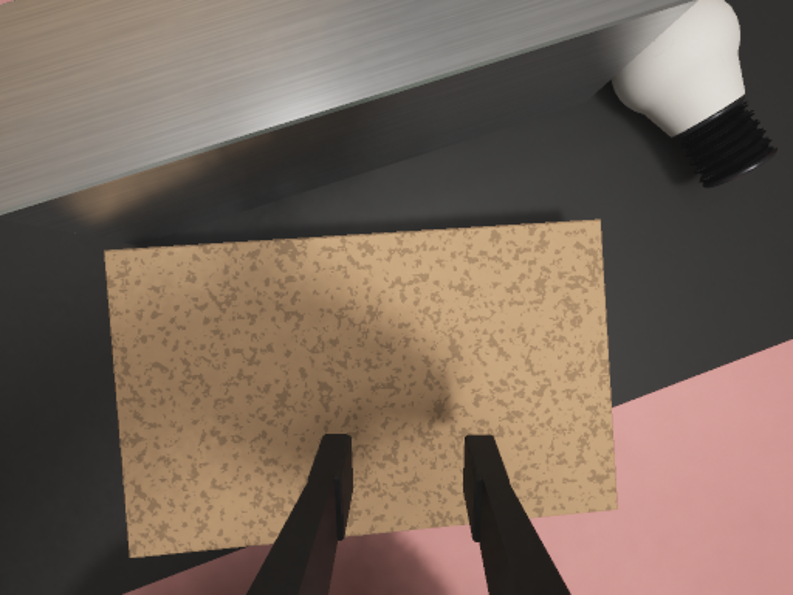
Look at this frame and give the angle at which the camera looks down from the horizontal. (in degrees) about 87 deg
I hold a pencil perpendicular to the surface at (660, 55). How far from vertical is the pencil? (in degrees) about 49 deg
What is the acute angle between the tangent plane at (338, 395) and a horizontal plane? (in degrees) about 0 deg
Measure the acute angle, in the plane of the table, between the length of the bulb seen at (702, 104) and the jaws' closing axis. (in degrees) about 57 deg
